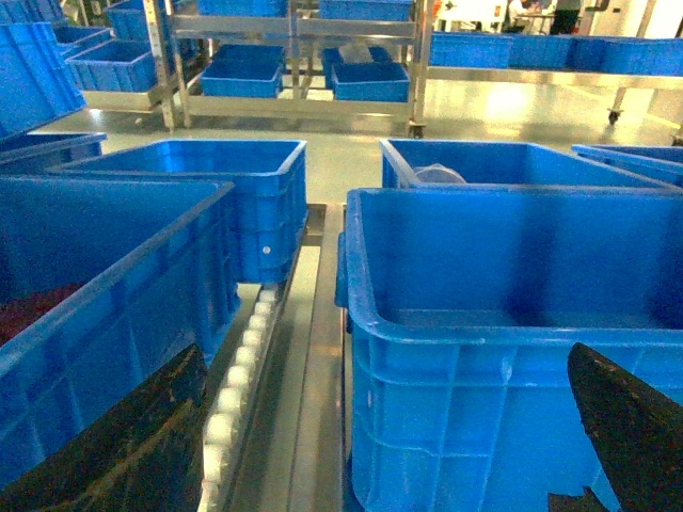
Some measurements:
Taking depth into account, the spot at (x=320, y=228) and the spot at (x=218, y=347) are 575 millimetres apart.
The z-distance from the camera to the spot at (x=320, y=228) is 1021 millimetres.
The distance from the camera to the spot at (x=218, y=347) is 479 millimetres.
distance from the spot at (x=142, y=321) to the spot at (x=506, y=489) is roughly 270 millimetres
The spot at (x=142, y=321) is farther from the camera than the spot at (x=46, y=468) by 249 millimetres.
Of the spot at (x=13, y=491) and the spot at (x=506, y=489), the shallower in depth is the spot at (x=13, y=491).
